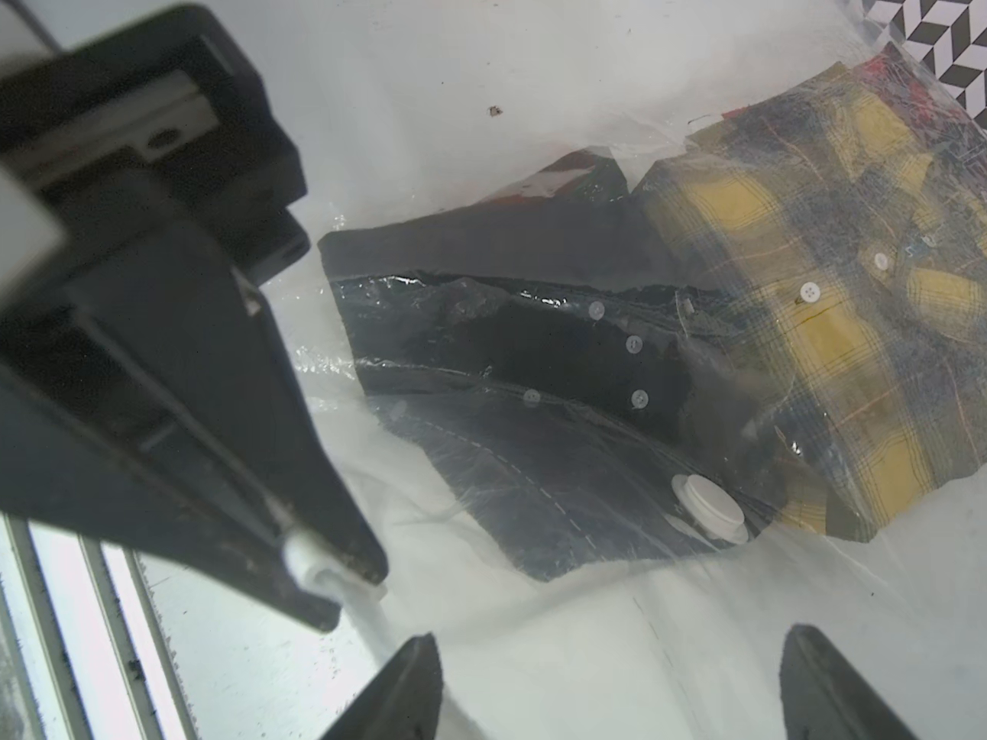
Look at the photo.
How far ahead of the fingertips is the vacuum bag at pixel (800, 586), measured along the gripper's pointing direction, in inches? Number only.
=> 7.7
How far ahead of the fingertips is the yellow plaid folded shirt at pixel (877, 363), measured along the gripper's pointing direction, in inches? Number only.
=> 9.3
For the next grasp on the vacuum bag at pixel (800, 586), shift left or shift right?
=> right
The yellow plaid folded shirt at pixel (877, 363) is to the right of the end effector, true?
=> Yep
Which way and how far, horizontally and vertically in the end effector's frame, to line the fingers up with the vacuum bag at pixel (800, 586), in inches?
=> right: 6.8, down: 8.3
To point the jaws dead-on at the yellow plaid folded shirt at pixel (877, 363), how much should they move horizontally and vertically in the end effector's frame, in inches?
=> right: 8.2, down: 2.7
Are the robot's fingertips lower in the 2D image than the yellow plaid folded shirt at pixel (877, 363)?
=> Yep
